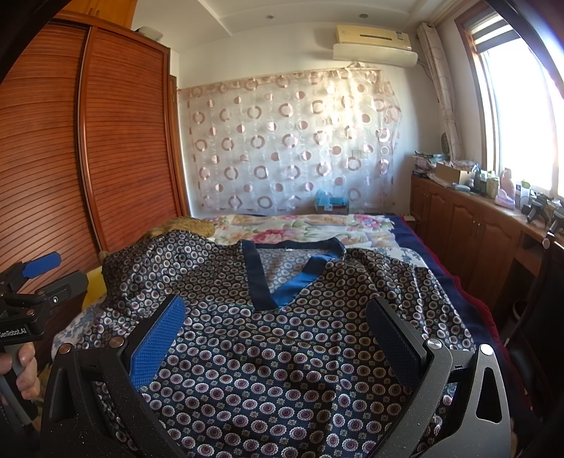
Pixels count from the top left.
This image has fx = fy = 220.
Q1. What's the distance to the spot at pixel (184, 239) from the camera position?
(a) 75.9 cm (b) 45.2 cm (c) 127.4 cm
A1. b

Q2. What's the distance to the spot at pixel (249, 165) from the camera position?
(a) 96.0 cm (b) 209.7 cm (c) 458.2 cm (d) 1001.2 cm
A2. b

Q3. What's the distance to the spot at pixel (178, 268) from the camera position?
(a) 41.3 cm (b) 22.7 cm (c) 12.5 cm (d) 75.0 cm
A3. a

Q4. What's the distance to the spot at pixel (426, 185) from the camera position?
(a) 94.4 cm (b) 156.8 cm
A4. b

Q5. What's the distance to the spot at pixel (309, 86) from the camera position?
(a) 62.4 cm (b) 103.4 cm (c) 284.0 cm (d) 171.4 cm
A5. d

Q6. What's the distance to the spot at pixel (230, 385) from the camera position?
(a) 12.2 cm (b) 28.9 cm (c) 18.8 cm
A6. c

